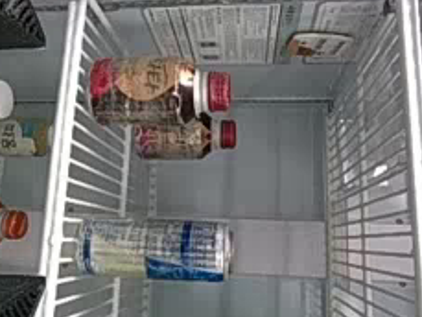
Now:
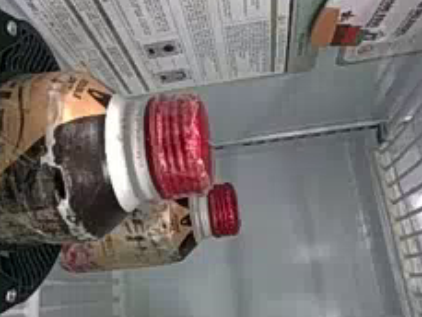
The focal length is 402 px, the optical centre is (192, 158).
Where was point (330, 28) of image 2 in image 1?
[296, 47]
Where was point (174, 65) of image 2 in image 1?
[213, 52]
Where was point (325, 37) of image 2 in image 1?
[293, 51]
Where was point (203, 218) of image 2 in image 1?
[217, 136]
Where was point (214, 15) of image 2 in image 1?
[238, 33]
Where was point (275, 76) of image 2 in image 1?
[267, 65]
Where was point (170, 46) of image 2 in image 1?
[213, 44]
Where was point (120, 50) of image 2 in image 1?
[187, 42]
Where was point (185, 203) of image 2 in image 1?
[208, 127]
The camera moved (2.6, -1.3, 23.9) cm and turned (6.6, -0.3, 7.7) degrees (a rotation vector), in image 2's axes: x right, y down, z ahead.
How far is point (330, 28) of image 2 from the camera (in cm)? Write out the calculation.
Match in image 1: (296, 47)
Lens distortion: small
Without the rotation = (296, 47) rotated by (-6.6, 0.3, -7.7) degrees = (283, 83)
Shift in y = 83 − 28 = 55 px
Pixels from centre = 83 − 158 = -75 px
Depth = (focal length × move down − pixels from centre × move ahead) / shift = (402 × (-1.3) − (-75) × 23.9) / 55 = (-522.6 − (-1792.5)) / 55 = 1269.9 / 55 = 23.1 cm
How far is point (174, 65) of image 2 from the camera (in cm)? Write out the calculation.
Match in image 1: (213, 52)
Lens distortion: small
Without the rotation = (213, 52) rotated by (-6.6, 0.3, -7.7) degrees = (204, 98)
Shift in y = 98 − 65 = 33 px
Pixels from centre = 98 − 158 = -60 px
Depth = (focal length × move down − pixels from centre × move ahead) / shift = (402 × (-1.3) − (-60) × 23.9) / 33 = (-522.6 − (-1434)) / 33 = 911.4 / 33 = 27.6 cm
